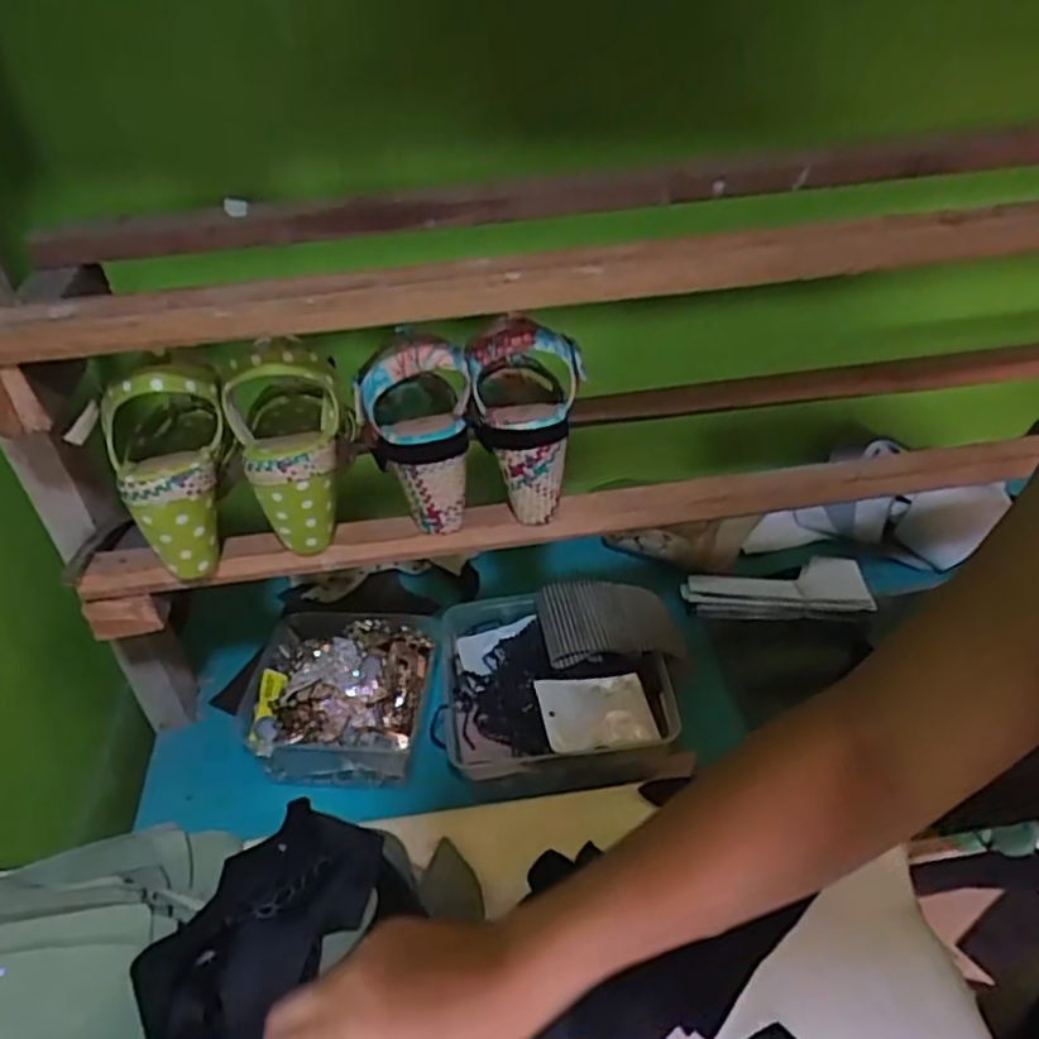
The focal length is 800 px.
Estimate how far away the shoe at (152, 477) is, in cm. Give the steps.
Edge pixels: (153, 365), (188, 581)
Real size across the line of sight ≈ 15.1 cm
Size in pixels = √((188 − 153)² + (581 − 365)²) = 219 px
Distance from the camera = focal length × real size / size in pixels = 800 × 15.1 / 219 = 55.2 cm
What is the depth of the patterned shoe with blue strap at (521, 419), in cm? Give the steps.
Edge pixels: (518, 314), (536, 526)
Real size across the line of sight ≈ 15.3 cm
Size in pixels = √((536 − 518)² + (526 − 314)²) = 213 px
Distance from the camera = focal length × real size / size in pixels = 800 × 15.3 / 213 = 57.5 cm
